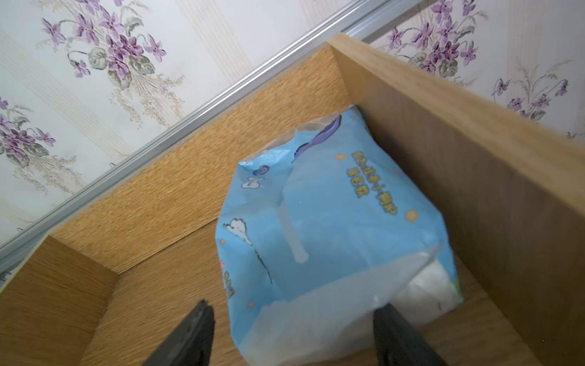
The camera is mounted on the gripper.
Query: From the camera, how far is pixel 417,9? Roughly is fine.
Result: roughly 283 millimetres
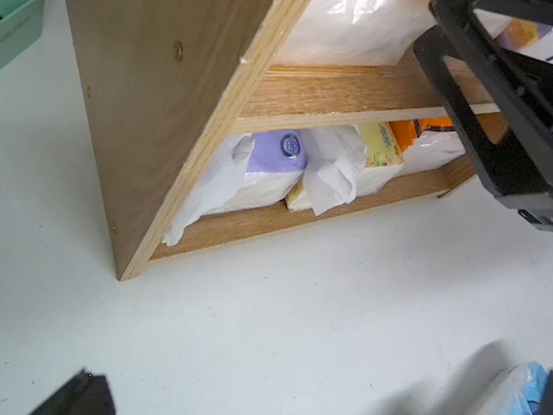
Query: From the camera, how far is pixel 186,358? Roughly is fine.
Result: roughly 309 millimetres
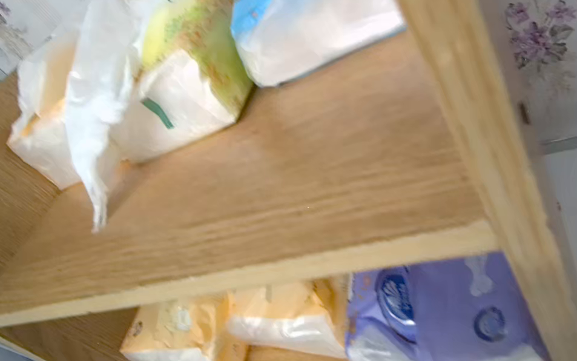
Query: From the camera, how far is pixel 211,19? Roughly is fine.
Result: roughly 204 millimetres
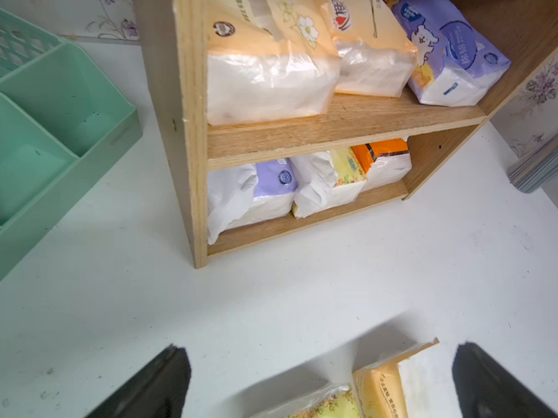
Query: From the camera, how far is pixel 200,406? Roughly is fine.
Result: roughly 269 millimetres
